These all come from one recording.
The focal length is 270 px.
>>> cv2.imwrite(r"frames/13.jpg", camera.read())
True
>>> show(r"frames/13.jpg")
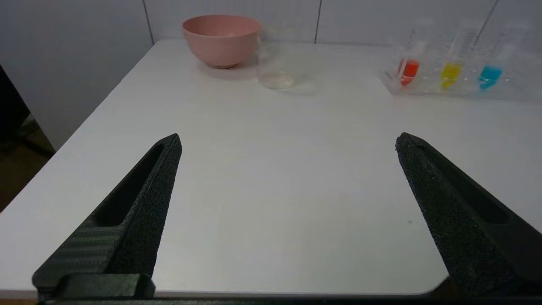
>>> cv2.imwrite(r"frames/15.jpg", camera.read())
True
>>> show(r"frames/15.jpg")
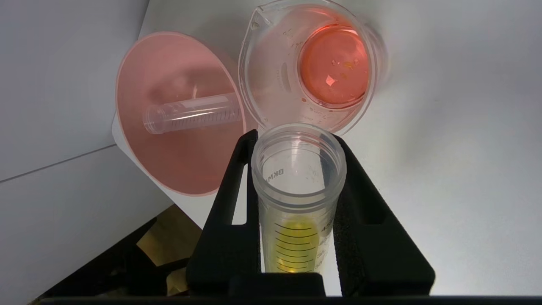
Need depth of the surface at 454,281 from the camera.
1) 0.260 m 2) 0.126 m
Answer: 1) 0.260 m
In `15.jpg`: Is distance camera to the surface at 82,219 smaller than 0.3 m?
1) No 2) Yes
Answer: 1) No
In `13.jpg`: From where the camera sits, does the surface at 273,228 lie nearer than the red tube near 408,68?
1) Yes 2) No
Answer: 1) Yes
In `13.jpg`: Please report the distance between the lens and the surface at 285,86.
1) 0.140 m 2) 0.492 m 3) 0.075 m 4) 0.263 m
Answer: 2) 0.492 m
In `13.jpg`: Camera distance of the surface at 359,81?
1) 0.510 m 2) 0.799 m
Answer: 1) 0.510 m
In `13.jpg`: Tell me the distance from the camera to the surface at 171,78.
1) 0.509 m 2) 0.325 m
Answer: 1) 0.509 m
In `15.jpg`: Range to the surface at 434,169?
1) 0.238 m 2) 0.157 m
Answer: 1) 0.238 m
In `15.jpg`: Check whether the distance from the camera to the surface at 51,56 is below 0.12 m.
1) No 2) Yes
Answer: 1) No
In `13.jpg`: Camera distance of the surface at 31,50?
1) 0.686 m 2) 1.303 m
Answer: 1) 0.686 m
